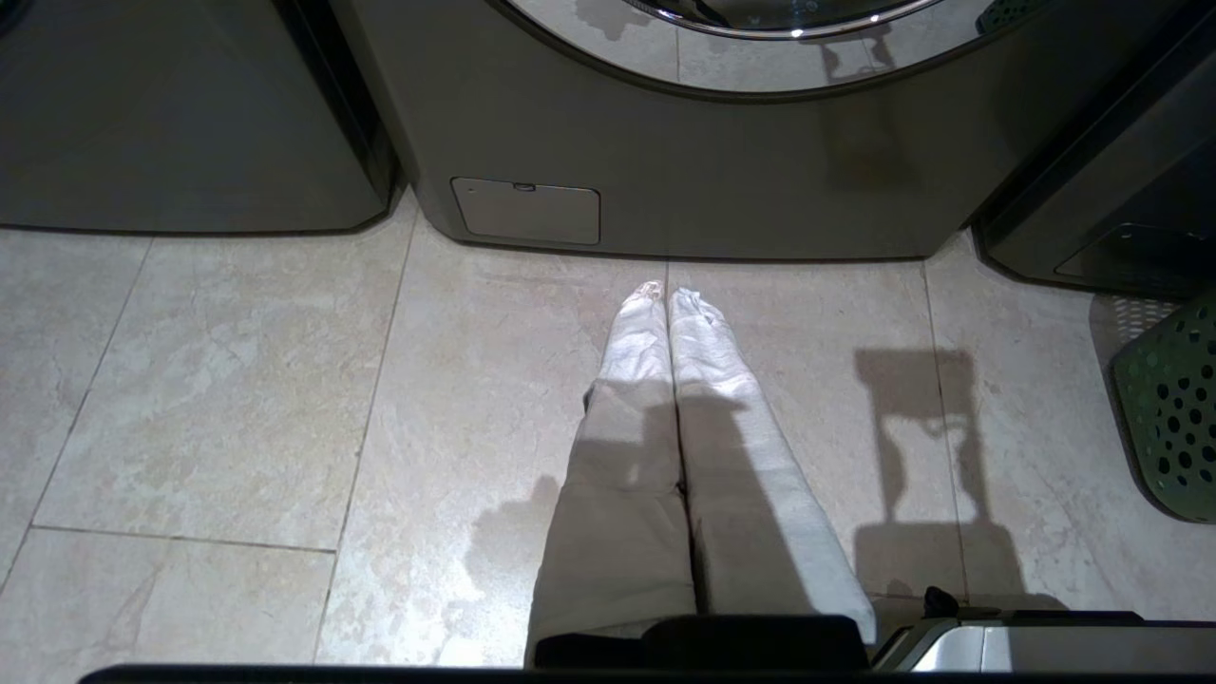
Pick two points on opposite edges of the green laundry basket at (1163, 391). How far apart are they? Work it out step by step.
True size: about 19.7 cm
Edges: (1163, 320), (1163, 507)
Size in the image = 507 - 320 = 187 px
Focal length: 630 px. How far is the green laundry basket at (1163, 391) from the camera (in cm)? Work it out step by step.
Distance from the camera = focal length * true size / size in the image = 630 * 19.7 / 187 = 66.4 cm
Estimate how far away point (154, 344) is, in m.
0.74
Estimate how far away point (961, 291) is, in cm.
77.9
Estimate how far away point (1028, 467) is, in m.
0.69
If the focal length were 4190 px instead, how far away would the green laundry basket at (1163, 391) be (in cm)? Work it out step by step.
Distance from the camera = focal length * true size / size in the image = 4190 * 19.7 / 187 = 441.4 cm
